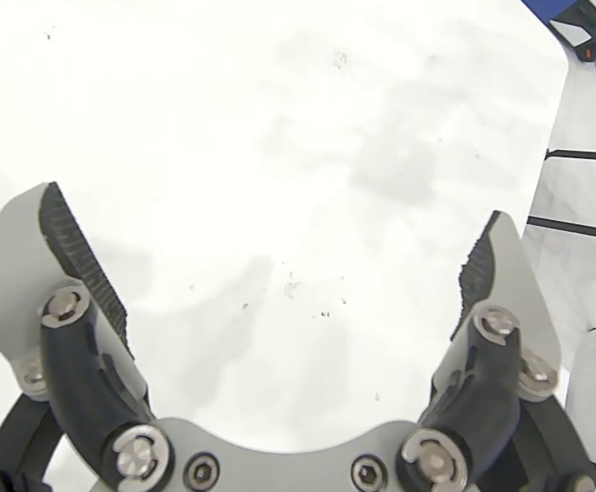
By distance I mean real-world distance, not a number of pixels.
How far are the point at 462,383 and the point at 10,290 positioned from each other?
0.312ft

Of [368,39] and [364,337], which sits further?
[368,39]

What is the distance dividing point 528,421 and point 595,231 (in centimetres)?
154.3

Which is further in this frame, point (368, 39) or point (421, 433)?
point (368, 39)

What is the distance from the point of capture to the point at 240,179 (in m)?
0.313

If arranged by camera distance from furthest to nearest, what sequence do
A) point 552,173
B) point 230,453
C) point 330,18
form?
1. point 552,173
2. point 330,18
3. point 230,453

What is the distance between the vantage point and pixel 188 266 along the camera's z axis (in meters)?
0.280

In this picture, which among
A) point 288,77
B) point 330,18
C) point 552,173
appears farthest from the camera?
point 552,173

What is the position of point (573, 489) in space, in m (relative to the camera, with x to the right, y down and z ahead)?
(0.049, 0.043, 0.072)

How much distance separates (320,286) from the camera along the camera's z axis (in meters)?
0.323

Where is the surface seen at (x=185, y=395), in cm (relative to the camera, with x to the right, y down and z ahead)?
(-7.3, 9.6, 26.2)

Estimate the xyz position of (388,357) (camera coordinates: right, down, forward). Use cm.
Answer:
(7.4, 9.0, 33.6)

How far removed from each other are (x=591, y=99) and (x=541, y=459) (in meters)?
2.677

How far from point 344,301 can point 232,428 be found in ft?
0.413

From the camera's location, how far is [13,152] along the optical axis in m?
0.242

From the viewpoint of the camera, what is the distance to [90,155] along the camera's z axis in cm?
26.4

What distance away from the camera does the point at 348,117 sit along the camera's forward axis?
1.243ft

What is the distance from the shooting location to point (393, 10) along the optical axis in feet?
1.482

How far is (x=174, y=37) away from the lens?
31.4 cm

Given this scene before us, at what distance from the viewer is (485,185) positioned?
1.447ft

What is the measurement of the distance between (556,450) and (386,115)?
0.368 meters

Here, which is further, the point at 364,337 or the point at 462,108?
the point at 462,108

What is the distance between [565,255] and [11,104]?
6.150 ft
